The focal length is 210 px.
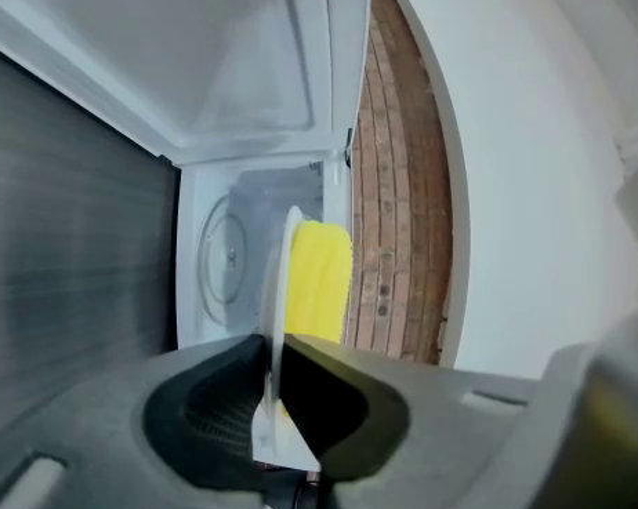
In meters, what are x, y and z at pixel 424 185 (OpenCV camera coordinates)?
(0.385, -0.238, 0.711)

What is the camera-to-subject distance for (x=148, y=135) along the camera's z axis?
157mm

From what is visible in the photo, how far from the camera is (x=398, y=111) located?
699mm

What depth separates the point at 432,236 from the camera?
719 mm

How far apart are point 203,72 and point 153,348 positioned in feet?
1.06

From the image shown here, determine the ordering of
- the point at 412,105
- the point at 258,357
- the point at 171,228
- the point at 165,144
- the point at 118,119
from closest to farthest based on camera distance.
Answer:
the point at 258,357
the point at 118,119
the point at 165,144
the point at 171,228
the point at 412,105

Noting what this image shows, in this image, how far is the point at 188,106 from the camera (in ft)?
0.45

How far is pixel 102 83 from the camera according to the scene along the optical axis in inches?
2.95

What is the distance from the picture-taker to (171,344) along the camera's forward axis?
253 millimetres

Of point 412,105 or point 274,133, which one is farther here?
point 412,105

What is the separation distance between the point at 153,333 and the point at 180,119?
0.886ft

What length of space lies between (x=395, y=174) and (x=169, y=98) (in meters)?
0.73

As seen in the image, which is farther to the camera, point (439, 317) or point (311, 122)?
point (439, 317)

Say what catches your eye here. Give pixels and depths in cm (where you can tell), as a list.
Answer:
- plate [275, 286]
- corn [321, 282]: 13.6 cm

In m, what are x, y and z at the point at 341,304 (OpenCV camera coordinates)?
(0.016, 0.034, 0.144)

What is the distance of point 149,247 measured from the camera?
20.8 centimetres

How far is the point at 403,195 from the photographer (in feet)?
2.35

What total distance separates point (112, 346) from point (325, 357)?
0.24 metres
